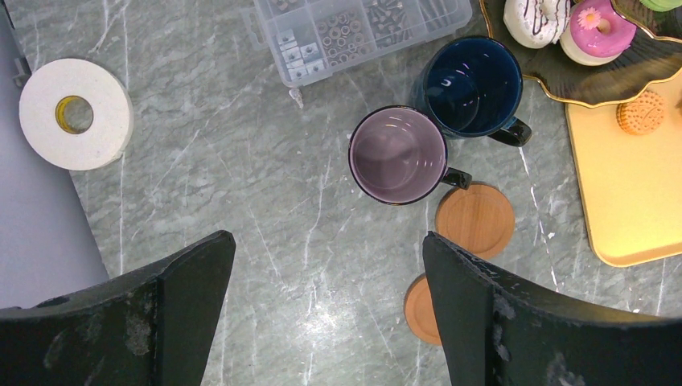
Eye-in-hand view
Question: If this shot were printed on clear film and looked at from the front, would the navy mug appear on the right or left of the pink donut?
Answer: left

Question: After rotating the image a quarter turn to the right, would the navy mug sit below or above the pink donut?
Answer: above

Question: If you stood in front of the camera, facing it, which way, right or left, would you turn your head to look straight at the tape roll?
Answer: right

